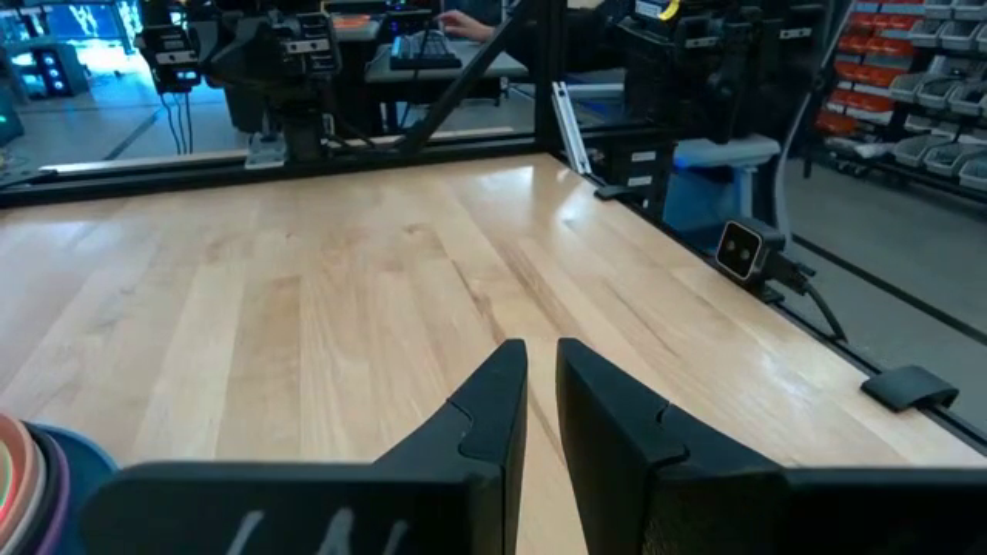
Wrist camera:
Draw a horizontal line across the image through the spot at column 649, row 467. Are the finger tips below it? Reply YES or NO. NO
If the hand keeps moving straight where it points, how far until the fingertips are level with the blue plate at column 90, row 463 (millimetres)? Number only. 109
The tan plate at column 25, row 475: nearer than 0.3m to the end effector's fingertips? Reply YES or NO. YES
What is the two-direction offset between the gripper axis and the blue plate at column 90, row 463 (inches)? 8.6 to the left, 4.6 down
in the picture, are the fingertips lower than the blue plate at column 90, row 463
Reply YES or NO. NO
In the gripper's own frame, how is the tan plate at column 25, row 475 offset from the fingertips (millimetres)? 222 to the left, 102 down, 82 forward
